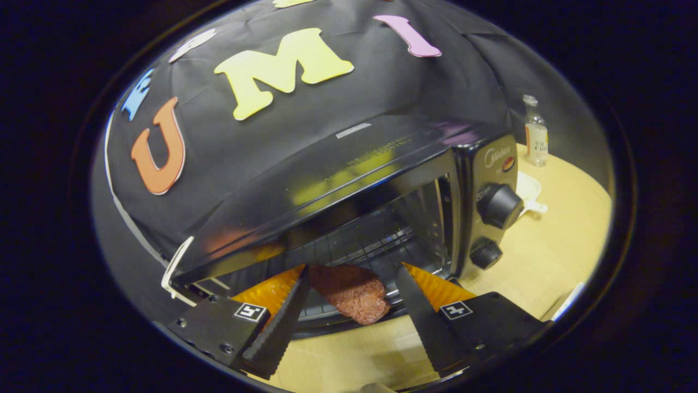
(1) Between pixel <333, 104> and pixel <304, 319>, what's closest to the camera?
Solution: Pixel <304, 319>
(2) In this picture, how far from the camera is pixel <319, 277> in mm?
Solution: About 172mm
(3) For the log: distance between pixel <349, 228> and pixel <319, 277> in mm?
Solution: About 128mm
